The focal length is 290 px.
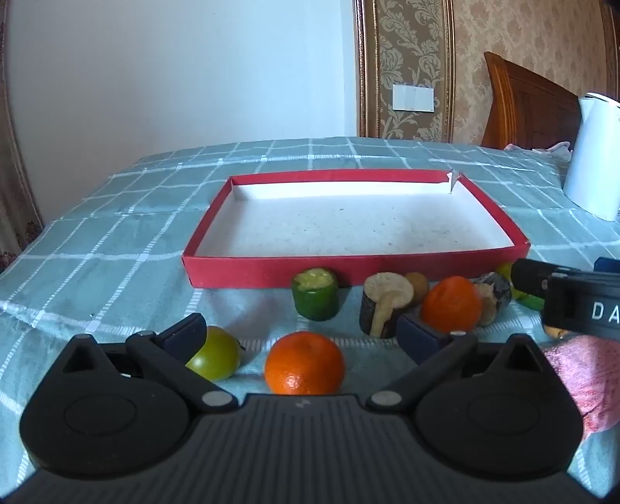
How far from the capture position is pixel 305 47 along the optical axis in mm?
766

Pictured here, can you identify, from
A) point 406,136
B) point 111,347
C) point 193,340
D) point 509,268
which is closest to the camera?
point 111,347

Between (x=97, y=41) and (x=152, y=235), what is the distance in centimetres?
83.4

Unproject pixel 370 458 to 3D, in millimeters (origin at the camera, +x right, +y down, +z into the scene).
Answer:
(13, 39, 42)

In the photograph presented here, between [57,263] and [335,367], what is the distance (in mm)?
363

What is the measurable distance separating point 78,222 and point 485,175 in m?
0.722

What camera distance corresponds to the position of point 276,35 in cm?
72.5

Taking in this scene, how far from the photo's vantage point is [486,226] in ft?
0.943

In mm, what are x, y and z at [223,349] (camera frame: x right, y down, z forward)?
(-45, 60, 154)

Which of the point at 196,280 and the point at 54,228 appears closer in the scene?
the point at 196,280

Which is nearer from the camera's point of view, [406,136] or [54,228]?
[54,228]

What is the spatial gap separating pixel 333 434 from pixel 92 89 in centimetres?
106.4

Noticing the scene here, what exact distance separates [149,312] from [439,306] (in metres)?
0.220

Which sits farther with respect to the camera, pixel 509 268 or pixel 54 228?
pixel 54 228

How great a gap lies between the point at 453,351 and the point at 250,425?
66mm

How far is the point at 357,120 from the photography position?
0.846 meters

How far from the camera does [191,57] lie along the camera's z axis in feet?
2.305

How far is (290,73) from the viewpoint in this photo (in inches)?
31.58

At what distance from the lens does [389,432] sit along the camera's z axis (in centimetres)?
4.8

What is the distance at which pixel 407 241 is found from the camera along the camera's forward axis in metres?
0.284

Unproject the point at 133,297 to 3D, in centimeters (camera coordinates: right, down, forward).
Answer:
(-15.2, 4.7, 22.7)

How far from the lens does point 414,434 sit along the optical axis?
0.154ft

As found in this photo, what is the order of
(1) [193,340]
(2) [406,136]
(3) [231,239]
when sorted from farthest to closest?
(2) [406,136], (3) [231,239], (1) [193,340]
